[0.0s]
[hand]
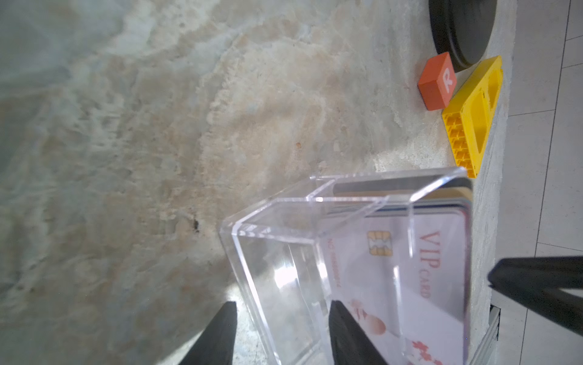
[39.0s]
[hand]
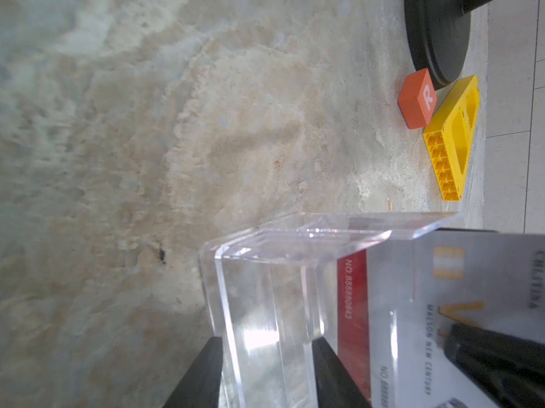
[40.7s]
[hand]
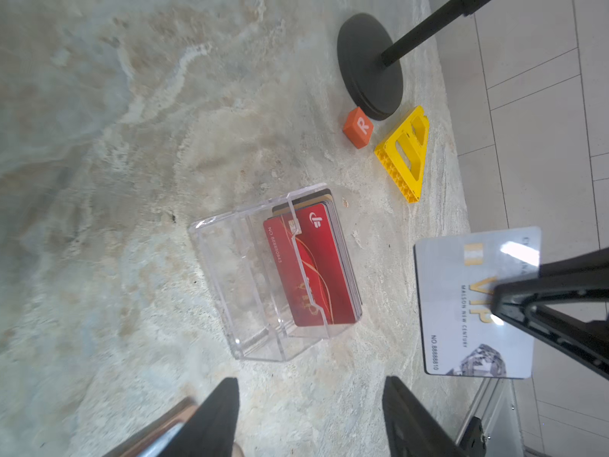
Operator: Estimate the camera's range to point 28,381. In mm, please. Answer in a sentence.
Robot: I'd estimate 133 mm.
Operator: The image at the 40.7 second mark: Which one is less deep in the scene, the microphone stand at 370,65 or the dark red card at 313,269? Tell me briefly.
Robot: The dark red card, by the look of it.
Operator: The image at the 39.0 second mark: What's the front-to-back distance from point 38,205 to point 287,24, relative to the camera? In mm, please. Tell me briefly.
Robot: Close to 58 mm.
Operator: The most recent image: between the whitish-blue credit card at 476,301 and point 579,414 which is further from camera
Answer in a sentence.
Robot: Point 579,414 sits farther back.
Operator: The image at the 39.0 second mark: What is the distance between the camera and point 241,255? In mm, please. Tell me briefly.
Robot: Approximately 96 mm.
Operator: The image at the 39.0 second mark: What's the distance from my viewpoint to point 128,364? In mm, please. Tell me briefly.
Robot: Close to 75 mm.
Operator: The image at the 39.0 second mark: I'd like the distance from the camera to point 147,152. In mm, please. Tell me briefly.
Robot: Somewhere near 80 mm.
